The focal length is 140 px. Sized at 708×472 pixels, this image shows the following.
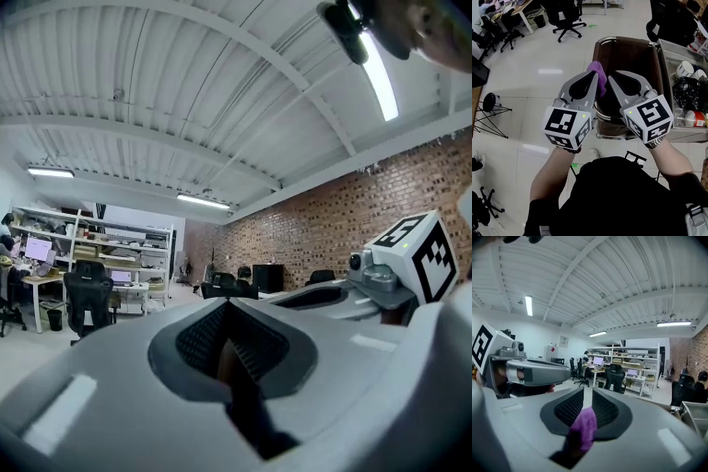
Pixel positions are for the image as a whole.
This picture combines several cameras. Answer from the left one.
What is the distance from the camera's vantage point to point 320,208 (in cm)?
233.3

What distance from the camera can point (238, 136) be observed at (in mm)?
1924

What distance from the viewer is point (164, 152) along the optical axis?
2082 millimetres

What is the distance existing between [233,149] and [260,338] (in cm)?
264.9

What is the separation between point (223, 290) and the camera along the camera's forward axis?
1.591m

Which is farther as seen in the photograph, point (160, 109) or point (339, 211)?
point (339, 211)

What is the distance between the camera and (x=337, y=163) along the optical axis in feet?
6.821

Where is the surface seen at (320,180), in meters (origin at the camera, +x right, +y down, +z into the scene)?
(1.622, -1.038, 2.312)

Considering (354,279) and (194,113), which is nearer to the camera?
(354,279)

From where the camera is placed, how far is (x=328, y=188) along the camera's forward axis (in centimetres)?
223.2

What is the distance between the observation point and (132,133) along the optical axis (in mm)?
1454

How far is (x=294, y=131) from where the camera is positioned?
1747mm

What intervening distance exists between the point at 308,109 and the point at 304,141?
61.1cm

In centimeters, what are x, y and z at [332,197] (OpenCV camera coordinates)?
(174.4, -67.1, 215.0)

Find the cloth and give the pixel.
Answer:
(231, 369)

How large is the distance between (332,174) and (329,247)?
1322 millimetres

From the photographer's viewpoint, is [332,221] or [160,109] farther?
[332,221]

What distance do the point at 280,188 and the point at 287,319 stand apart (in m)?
3.348
